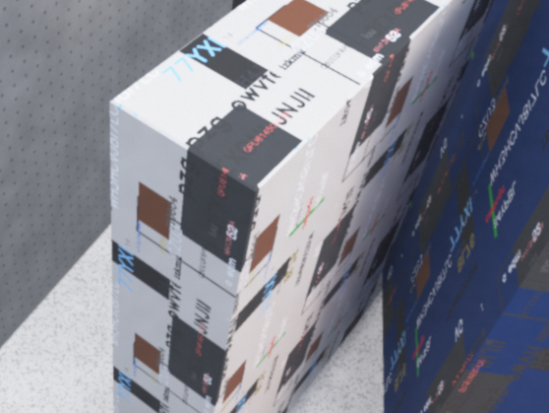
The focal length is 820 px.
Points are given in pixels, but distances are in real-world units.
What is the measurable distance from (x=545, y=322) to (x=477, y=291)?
0.124 ft

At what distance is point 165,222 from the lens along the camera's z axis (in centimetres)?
25.9

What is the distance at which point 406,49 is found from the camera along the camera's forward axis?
280 mm

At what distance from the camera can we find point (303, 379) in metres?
0.473

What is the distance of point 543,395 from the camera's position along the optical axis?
1.213ft

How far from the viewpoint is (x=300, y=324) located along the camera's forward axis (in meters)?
0.378

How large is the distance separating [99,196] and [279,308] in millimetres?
930

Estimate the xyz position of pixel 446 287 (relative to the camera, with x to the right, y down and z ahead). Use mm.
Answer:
(84, 40, 408)

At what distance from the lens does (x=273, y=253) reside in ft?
0.892

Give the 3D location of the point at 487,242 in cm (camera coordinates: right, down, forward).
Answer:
(9.1, 1.6, 35.6)

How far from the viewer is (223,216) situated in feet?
0.784

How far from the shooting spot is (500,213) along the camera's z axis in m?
0.346

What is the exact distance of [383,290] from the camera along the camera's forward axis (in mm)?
557

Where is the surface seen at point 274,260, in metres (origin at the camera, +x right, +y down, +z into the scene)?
(0.000, 0.018, 0.278)

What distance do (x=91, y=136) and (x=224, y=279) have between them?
0.879m
